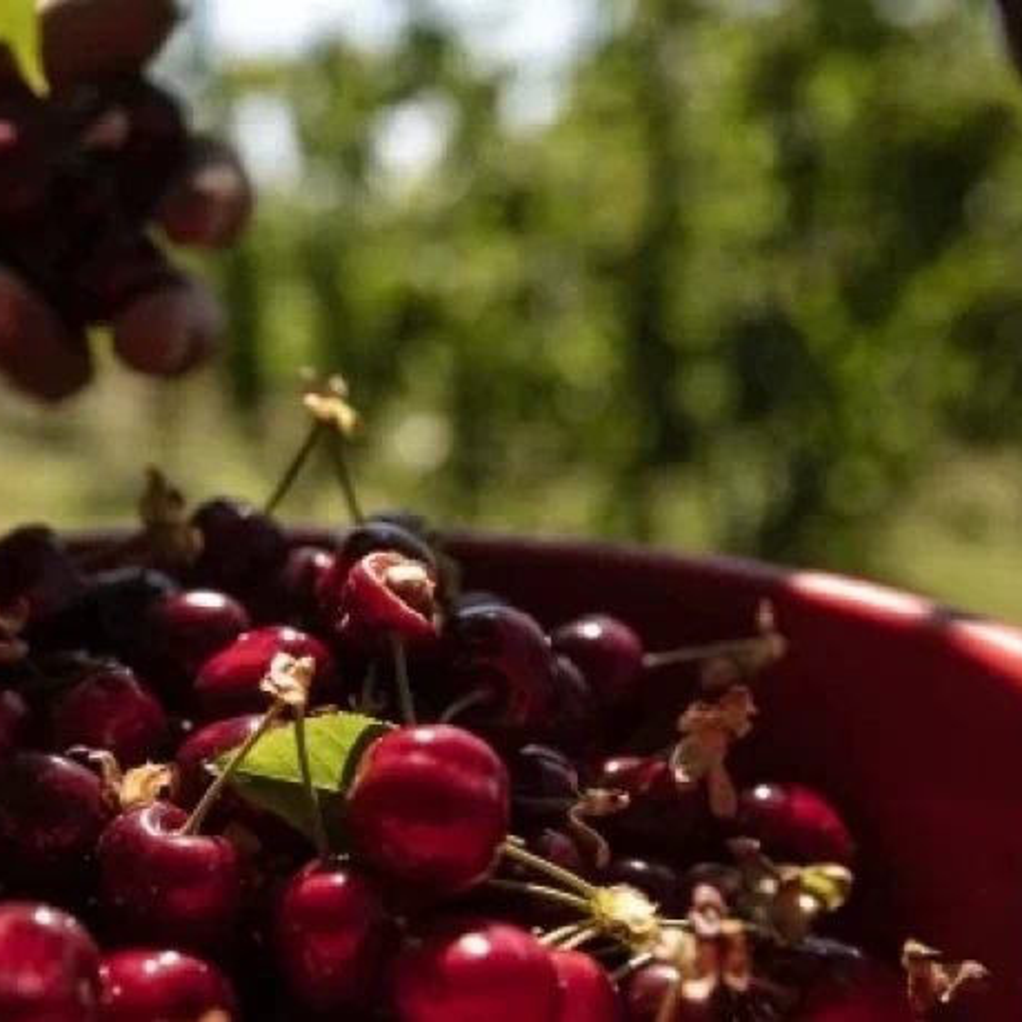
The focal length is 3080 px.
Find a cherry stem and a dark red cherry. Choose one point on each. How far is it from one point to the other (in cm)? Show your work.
Cherry stem: pixel (309, 783), depth ~ 44.0 cm
Dark red cherry: pixel (429, 809), depth ~ 42.6 cm
Difference across the image ~ 1.6 cm
Depth difference = 44.0 - 42.6 = 1.4 cm
Total distance = sqrt(difference across the image**2 + depth difference**2) = sqrt(1.6**2 + 1.4**2) = 2.1 cm
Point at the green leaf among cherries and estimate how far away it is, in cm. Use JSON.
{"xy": [323, 767], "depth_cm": 44.7}
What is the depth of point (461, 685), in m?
0.479
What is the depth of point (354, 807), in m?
0.437
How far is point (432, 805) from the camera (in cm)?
42.6
